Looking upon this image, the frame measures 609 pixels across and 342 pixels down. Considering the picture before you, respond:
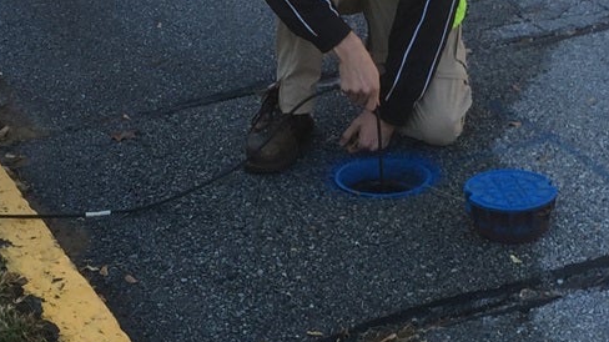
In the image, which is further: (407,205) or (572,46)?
(572,46)

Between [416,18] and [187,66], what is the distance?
3.53 feet

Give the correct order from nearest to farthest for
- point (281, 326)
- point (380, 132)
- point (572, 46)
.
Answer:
point (281, 326) < point (380, 132) < point (572, 46)

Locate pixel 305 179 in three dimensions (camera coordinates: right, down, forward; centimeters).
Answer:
(0, 2, 372)

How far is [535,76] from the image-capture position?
13.9ft

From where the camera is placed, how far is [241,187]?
145 inches

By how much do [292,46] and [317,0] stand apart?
0.30 metres

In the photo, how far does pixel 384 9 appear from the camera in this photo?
384 cm

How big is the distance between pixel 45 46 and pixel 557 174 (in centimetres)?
184

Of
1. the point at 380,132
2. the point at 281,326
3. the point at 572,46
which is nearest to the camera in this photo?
the point at 281,326

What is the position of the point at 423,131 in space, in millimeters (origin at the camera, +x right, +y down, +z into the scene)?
(319, -107, 3768)

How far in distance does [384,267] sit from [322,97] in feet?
3.26

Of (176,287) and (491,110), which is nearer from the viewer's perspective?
(176,287)

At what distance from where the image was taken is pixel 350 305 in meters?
3.15

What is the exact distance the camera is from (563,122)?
3.96m

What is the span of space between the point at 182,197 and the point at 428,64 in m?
0.73

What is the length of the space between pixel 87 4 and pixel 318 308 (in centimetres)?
222

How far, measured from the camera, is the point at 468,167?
3749 mm

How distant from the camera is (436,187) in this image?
3652 millimetres

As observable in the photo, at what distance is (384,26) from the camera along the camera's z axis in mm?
3875

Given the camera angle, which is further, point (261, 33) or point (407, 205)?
point (261, 33)

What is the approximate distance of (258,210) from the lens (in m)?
3.56

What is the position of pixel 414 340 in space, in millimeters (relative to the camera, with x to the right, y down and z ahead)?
(234, 360, 3022)
